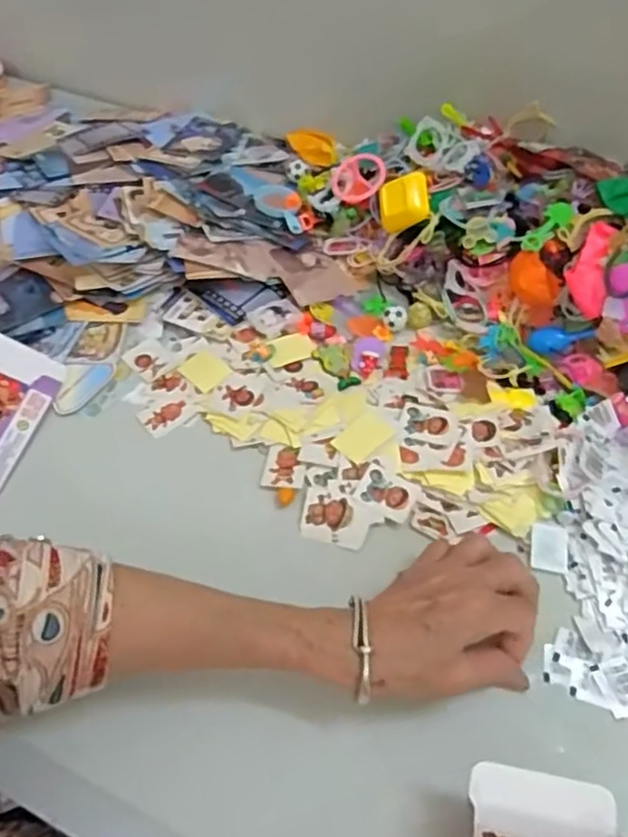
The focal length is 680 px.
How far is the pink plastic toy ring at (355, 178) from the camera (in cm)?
61.6
